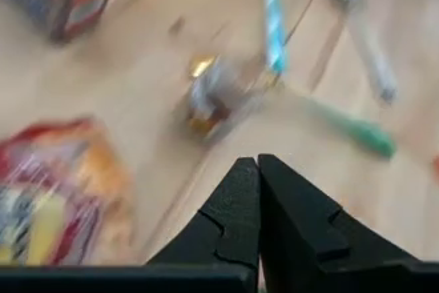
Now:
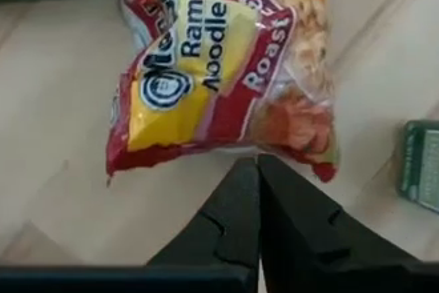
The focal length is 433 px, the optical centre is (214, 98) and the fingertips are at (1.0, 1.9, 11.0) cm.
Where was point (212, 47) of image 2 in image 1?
[17, 237]
